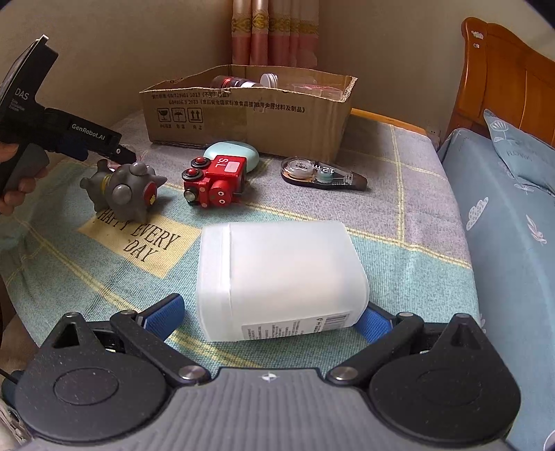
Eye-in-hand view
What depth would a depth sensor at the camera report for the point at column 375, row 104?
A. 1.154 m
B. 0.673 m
A.
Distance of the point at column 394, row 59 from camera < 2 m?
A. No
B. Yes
B.
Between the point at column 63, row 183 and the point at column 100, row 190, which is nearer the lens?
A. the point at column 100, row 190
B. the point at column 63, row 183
A.
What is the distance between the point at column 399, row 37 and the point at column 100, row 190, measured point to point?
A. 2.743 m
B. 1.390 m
B.
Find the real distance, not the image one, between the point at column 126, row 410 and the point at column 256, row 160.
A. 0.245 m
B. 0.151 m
A.
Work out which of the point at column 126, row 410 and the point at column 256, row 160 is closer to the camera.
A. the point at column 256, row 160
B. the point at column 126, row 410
B.
